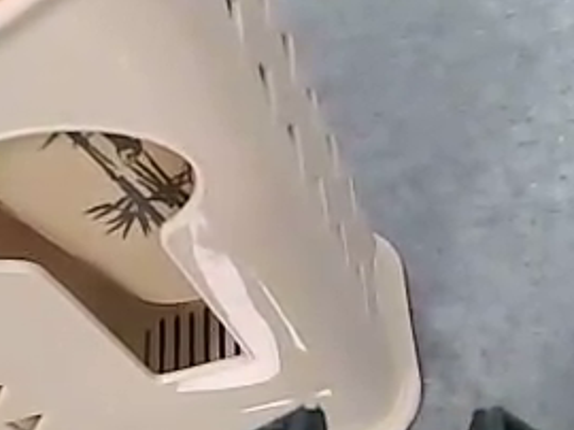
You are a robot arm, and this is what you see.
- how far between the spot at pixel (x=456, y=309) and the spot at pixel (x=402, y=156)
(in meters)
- 0.064 m
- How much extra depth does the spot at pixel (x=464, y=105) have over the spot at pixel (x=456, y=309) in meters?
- 0.048 m
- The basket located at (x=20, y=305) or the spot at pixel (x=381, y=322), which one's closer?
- The basket located at (x=20, y=305)
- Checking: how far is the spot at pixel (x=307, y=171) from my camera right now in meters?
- 0.191 m
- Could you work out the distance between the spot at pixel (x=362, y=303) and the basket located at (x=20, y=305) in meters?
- 0.078 m
